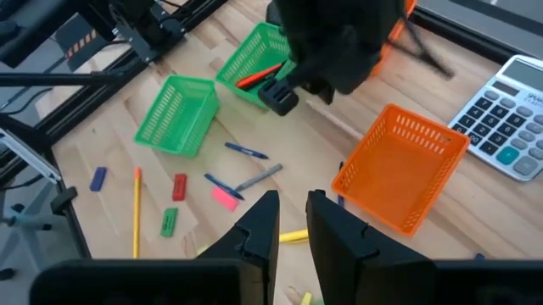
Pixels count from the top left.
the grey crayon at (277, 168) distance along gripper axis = 326 mm
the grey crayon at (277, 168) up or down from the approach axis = down
